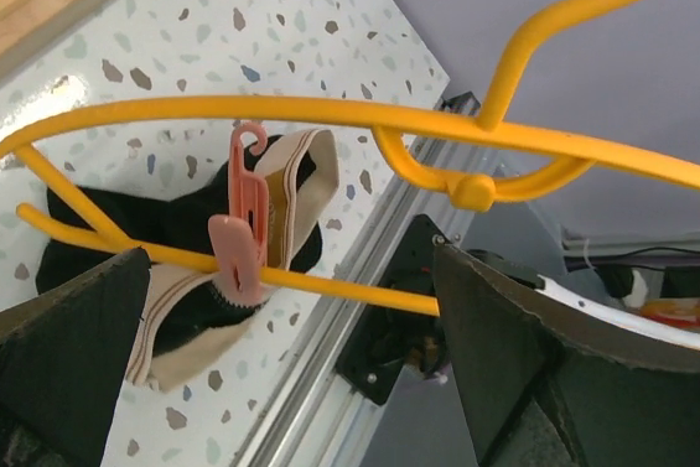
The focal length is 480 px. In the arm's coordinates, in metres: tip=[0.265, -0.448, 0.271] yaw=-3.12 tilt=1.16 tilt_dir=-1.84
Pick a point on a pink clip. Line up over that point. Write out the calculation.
Pink clip: at (239, 234)
Going straight down, the gripper lands at: (241, 258)
Error right in the picture ≈ -0.005 m
Error up in the picture ≈ 0.008 m
Picture right, in the arm's axes = (cos(yaw), sin(yaw)) = (cos(-3.12), sin(-3.12)) = (-1.000, -0.022)
Picture up, in the arm's axes = (-sin(yaw), cos(yaw)) = (0.022, -1.000)
Move = error right × picture right + error up × picture up = -0.005 × (-1.000, -0.022) + 0.008 × (0.022, -1.000) = (0.005, -0.008) m
Target = tip + move = (0.265, -0.448) + (0.005, -0.008) = (0.270, -0.456) m
Length of the move = √(0.005² + (-0.008)²) = 0.009 m
Lined up before the move (within 0.02 m)? 0.009 < 0.02, so yes
